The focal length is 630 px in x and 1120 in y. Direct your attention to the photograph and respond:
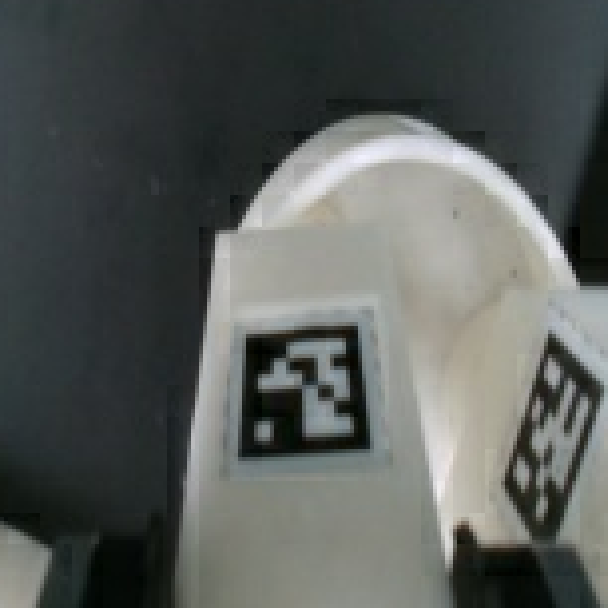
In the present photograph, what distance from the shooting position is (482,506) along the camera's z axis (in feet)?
0.484

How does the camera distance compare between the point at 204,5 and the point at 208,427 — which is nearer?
the point at 208,427

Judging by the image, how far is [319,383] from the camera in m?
0.089

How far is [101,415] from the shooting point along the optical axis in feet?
0.582

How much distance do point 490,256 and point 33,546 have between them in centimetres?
13.5

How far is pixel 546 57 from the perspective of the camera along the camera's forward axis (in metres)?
0.172

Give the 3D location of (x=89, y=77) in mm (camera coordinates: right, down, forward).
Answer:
(-57, -34, 164)

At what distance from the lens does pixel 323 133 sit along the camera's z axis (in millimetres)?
167

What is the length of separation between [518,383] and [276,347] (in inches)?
2.86

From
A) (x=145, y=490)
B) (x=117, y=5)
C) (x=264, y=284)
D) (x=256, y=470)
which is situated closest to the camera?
(x=256, y=470)

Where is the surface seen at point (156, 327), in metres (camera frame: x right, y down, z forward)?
(-0.041, 0.004, 0.175)

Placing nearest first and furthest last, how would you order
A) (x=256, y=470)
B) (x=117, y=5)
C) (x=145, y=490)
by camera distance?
(x=256, y=470), (x=117, y=5), (x=145, y=490)

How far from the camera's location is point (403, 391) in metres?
0.087

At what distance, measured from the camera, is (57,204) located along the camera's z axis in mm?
168

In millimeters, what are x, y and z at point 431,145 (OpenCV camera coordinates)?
(29, -21, 146)

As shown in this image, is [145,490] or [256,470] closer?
[256,470]

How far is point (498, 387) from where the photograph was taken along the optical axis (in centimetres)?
15.2

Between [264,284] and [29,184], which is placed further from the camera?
[29,184]

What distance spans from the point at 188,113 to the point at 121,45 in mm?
20

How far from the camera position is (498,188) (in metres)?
0.151

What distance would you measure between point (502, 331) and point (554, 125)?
4.1 centimetres

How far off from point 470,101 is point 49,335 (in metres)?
0.122
